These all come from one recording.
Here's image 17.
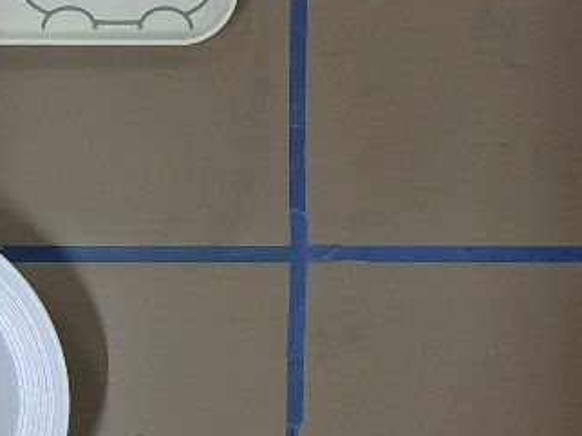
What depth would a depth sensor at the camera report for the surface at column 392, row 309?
20in.
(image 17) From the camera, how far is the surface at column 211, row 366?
20in.
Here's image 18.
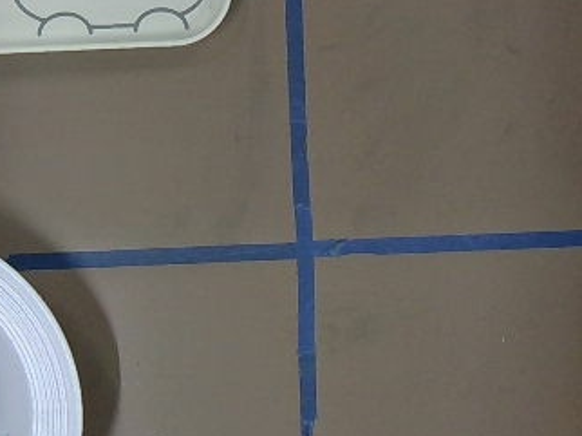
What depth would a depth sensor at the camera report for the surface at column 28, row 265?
19in.
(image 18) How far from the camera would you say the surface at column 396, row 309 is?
20in.
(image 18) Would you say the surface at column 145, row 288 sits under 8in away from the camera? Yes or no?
No.
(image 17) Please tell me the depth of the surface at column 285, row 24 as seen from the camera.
19in.
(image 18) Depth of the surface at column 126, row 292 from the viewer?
20in.
